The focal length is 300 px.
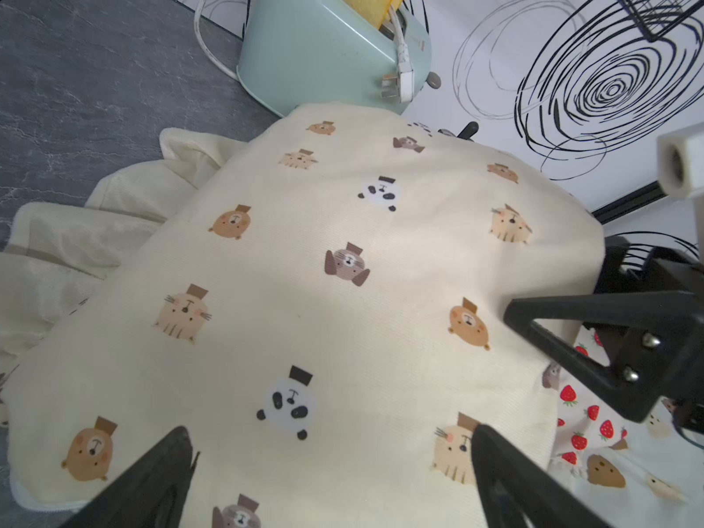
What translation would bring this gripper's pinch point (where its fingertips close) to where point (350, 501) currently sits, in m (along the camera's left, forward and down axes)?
(-0.006, 0.051, 0.059)

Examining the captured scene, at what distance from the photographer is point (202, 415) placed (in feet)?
0.491

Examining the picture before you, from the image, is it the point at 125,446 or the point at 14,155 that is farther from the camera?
the point at 14,155

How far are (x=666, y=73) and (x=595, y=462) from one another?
1.981ft

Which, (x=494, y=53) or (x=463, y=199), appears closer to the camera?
(x=463, y=199)

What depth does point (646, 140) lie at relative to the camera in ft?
2.142

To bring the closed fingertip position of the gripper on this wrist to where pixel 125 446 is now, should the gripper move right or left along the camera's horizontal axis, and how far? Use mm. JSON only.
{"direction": "left", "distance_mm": 110}

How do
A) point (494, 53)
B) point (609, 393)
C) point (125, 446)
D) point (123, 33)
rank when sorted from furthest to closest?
point (494, 53), point (123, 33), point (609, 393), point (125, 446)

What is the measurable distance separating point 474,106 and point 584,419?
52.1cm

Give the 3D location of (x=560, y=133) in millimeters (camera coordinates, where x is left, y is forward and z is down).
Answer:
(-427, 646, -252)

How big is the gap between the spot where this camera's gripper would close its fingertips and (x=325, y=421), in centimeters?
6.9

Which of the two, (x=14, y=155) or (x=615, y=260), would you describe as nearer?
(x=615, y=260)

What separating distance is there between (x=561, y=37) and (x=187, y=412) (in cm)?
69.1

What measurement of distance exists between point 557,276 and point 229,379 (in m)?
0.220

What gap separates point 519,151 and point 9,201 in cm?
81.8

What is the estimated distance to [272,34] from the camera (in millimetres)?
333

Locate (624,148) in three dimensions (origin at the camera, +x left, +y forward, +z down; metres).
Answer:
(-0.570, 0.670, -0.227)

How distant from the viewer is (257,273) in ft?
0.610

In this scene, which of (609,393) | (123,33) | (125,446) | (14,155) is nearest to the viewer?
(125,446)

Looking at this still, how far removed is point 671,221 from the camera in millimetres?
716

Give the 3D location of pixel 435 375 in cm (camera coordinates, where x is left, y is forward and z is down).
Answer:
(-4.7, 17.4, 6.0)

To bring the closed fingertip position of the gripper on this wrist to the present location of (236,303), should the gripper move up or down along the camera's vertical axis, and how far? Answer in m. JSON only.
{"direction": "up", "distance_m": 0.029}

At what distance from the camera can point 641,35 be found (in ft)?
1.644

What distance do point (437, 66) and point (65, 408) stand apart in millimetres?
641

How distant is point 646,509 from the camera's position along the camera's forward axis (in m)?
0.364

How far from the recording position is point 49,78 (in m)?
0.281

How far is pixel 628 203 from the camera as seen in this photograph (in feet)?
2.543
